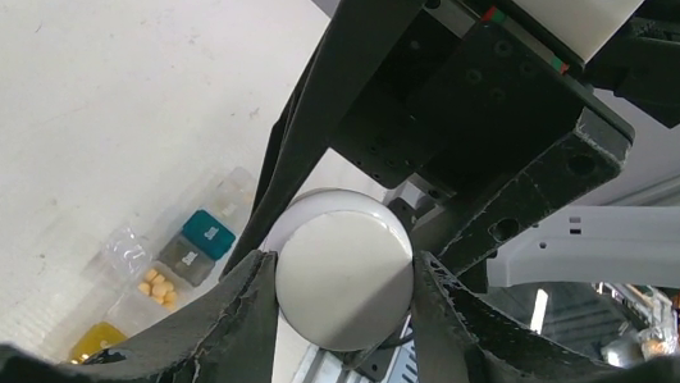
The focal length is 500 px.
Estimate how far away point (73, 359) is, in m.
0.324
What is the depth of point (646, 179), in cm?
66.0
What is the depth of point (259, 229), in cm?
17.6
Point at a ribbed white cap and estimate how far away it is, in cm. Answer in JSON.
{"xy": [346, 276], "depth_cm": 13.8}
